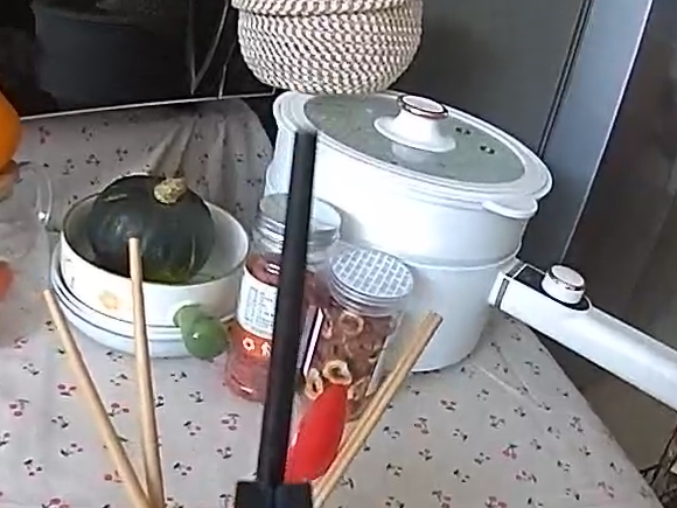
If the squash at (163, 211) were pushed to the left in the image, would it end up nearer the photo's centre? No
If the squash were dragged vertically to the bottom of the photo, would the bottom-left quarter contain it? Yes
